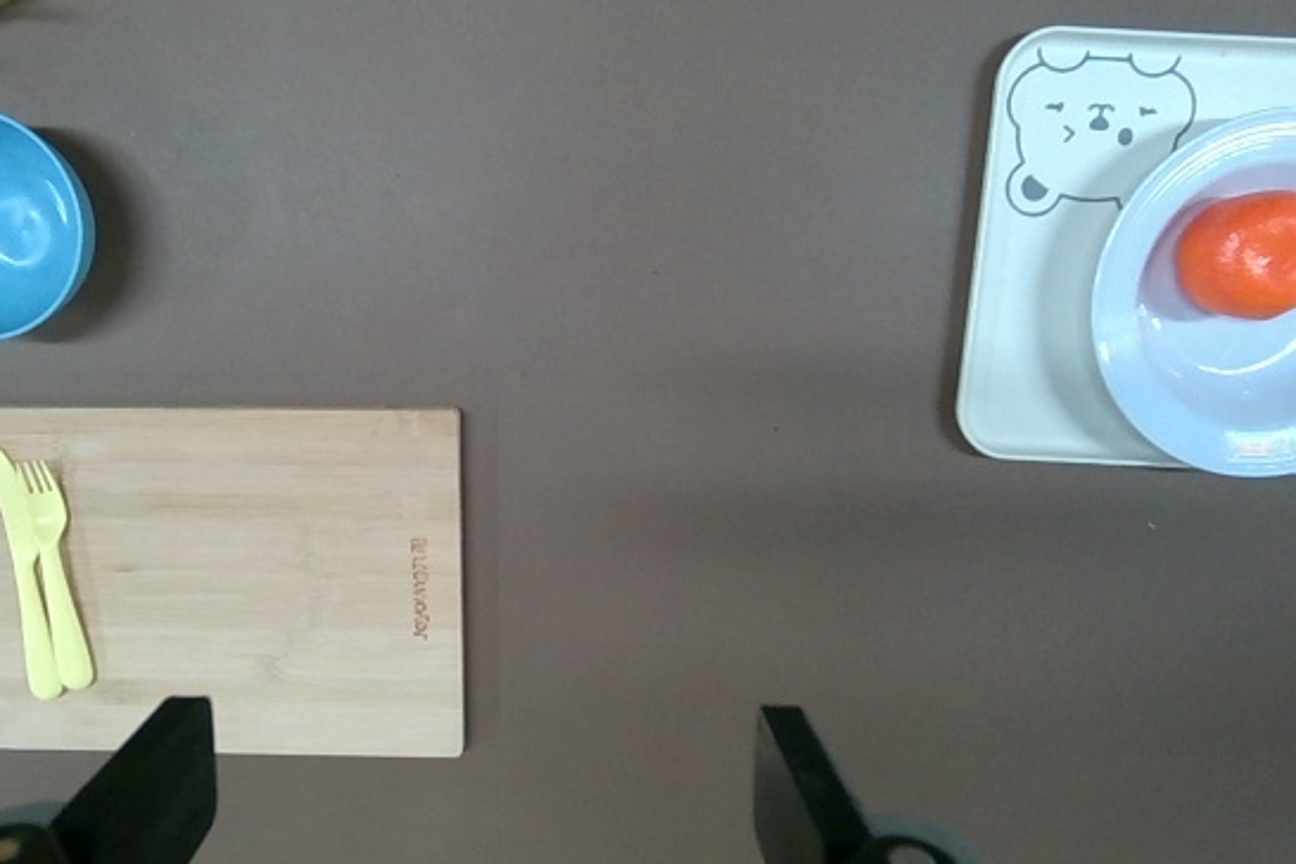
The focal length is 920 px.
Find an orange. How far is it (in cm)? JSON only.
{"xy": [1235, 257], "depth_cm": 52.7}
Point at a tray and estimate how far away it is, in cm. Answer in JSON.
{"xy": [1097, 103], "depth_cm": 56.0}
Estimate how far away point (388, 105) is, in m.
0.571
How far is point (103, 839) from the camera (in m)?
0.115
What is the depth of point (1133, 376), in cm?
58.4
